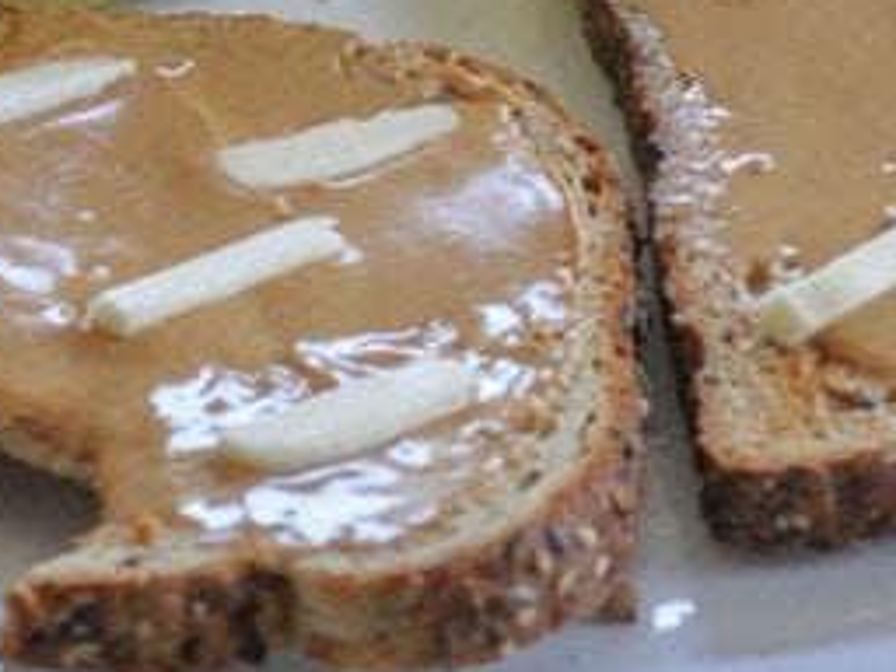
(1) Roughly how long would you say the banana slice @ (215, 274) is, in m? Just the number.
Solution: 0.029
